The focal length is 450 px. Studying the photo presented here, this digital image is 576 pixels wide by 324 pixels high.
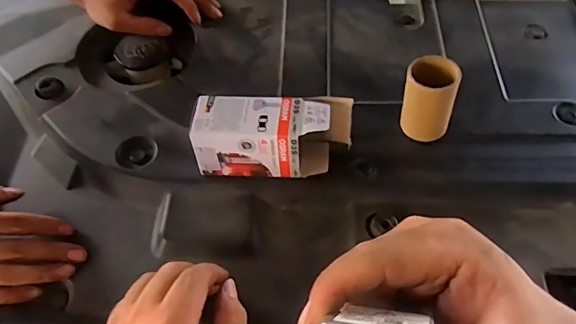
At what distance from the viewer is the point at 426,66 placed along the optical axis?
15.24 inches

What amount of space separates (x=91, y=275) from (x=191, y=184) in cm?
11.6

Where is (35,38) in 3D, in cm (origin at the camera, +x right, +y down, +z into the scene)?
(-28.8, -14.1, 52.0)

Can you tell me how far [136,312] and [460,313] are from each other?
211 millimetres

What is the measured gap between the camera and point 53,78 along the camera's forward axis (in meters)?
0.483

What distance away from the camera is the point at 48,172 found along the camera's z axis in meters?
0.447

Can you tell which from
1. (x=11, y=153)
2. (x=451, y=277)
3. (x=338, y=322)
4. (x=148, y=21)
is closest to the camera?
(x=338, y=322)

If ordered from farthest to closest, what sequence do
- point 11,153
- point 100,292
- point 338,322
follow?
point 11,153 → point 100,292 → point 338,322

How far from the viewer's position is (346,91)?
471 mm

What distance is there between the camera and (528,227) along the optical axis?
15.10 inches

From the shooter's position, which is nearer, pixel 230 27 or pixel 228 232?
pixel 228 232

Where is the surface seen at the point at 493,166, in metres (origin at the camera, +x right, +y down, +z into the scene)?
(0.184, 0.004, 0.406)

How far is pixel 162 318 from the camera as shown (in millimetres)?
292

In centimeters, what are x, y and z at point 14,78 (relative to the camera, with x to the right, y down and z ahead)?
(-29.6, -9.0, 49.2)

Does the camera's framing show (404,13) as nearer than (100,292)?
No

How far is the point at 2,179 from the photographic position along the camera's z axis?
1.442 ft

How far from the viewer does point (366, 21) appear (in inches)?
20.76

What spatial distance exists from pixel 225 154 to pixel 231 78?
13.4cm

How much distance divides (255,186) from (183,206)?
68mm

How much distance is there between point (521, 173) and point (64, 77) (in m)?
0.464

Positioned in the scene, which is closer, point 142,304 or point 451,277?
point 451,277

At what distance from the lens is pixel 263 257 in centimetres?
38.9

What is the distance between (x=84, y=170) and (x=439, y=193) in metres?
0.330
